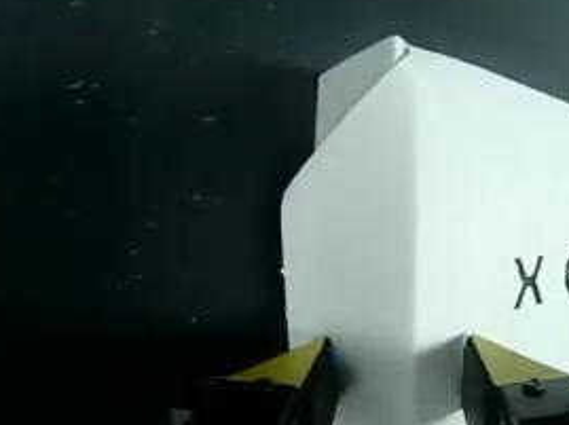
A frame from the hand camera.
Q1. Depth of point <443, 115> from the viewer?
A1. 105 millimeters.

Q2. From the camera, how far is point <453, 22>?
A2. 161 millimeters.

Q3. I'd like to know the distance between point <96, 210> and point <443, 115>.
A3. 93 millimeters.

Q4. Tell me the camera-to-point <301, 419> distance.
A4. 86 millimeters.

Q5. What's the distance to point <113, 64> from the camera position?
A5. 111 millimeters.

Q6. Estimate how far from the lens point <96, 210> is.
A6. 109 millimeters.

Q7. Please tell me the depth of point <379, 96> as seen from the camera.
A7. 106 millimeters.

